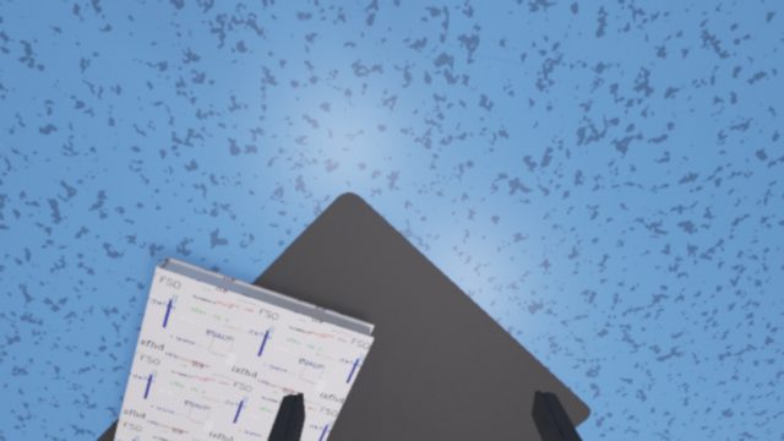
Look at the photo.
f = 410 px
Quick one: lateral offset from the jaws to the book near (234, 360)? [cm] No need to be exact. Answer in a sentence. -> Relative to the jaws, the side-to-side position of the book near (234, 360) is 10 cm left.
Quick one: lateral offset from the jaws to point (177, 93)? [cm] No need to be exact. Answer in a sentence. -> Relative to the jaws, the side-to-side position of point (177, 93) is 11 cm left.
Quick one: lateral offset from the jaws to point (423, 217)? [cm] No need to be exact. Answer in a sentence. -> Relative to the jaws, the side-to-side position of point (423, 217) is 1 cm right.
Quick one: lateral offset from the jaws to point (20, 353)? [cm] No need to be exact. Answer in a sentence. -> Relative to the jaws, the side-to-side position of point (20, 353) is 24 cm left.
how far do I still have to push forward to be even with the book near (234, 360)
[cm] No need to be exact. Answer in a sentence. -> Along the gripper's pointing direction, the book near (234, 360) lies ahead of the fingertips by 11 cm.
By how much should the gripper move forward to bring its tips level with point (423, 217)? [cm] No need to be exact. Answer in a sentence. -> Projected onto the approach axis, the distance from the fingertips to point (423, 217) comes to 12 cm.
